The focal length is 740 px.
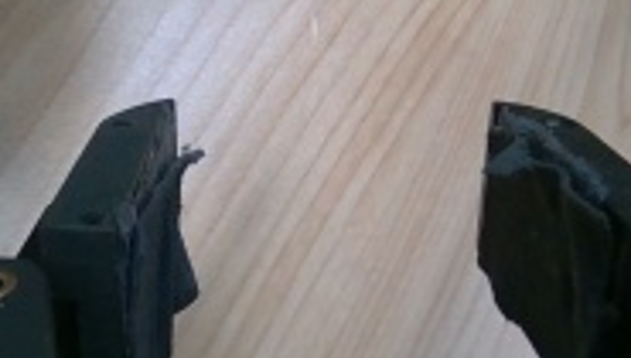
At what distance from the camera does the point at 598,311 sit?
80 millimetres

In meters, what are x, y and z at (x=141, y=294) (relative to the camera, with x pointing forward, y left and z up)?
(0.078, 0.019, -0.012)

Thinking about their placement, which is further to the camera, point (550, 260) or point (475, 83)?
point (475, 83)

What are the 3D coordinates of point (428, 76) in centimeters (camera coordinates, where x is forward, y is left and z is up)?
(18.1, -2.7, 2.5)

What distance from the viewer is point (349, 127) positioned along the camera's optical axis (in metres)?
0.169

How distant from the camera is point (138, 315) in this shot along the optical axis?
7.6 cm

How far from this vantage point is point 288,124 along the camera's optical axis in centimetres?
16.5

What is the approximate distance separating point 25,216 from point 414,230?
8.2 centimetres

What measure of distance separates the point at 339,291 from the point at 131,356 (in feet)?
0.274

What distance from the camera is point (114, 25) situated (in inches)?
6.35

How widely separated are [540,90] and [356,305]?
0.076 metres

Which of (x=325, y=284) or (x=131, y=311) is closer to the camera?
(x=131, y=311)

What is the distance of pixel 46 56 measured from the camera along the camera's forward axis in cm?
15.4

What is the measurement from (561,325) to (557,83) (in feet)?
0.383

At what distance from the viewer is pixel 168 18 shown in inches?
6.53

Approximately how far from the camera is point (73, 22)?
15.9cm

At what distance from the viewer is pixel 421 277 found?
0.530 ft

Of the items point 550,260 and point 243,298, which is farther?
point 243,298

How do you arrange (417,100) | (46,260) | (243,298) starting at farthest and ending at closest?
(417,100) > (243,298) > (46,260)

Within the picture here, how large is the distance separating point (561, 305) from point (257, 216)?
0.080 meters

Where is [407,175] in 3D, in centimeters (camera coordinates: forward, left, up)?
(16.9, -2.0, 0.1)

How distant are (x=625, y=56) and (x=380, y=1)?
0.069 meters

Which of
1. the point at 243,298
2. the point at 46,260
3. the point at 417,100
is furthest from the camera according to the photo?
the point at 417,100
